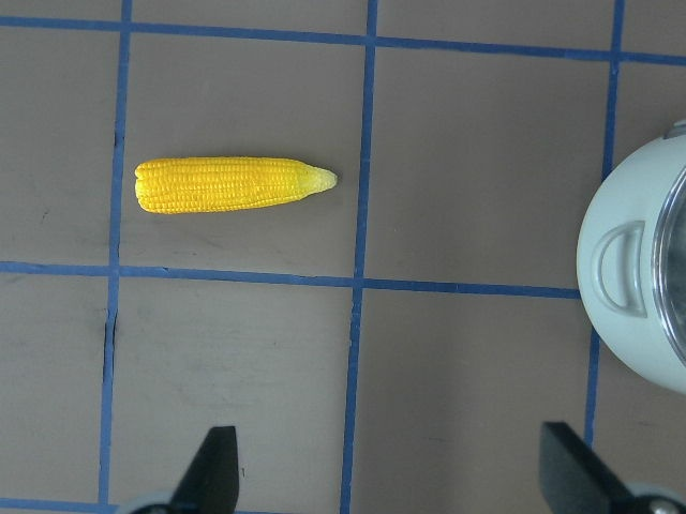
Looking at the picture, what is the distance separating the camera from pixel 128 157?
0.483 metres

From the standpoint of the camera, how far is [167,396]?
48.6 centimetres

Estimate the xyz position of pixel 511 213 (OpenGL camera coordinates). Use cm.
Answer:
(16.1, 4.2, -48.7)

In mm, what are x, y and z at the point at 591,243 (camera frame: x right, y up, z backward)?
(227, 12, -461)

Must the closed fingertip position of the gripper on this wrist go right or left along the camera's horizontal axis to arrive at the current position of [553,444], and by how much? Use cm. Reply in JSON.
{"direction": "right", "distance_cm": 4.5}

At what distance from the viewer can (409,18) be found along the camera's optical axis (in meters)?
0.483

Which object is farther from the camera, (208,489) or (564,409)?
(564,409)

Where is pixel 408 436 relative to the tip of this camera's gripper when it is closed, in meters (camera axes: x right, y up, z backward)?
(0.049, -0.120, -0.330)

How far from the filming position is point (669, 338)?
13.92 inches

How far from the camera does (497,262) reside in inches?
19.22

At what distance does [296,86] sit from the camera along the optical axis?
48.3 cm

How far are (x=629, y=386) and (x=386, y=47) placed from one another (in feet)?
1.352

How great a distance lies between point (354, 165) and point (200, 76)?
172mm

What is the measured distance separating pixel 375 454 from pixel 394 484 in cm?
3.6

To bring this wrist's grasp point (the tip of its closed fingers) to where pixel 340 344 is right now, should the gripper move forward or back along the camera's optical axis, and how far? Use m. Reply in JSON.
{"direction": "forward", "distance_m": 0.327}

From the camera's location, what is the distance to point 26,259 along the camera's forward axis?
1.582ft

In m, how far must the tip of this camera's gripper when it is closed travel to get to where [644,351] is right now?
0.313

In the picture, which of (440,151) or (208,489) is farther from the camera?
(440,151)

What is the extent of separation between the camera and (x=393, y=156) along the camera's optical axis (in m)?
0.486

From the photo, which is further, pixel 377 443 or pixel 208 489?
pixel 377 443

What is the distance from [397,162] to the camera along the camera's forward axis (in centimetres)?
48.6

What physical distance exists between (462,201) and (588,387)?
22.3cm

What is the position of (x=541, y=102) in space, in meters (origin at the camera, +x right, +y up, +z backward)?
(0.191, 0.151, -0.486)

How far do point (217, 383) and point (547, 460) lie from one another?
1.307 ft

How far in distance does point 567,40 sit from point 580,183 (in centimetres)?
14.2
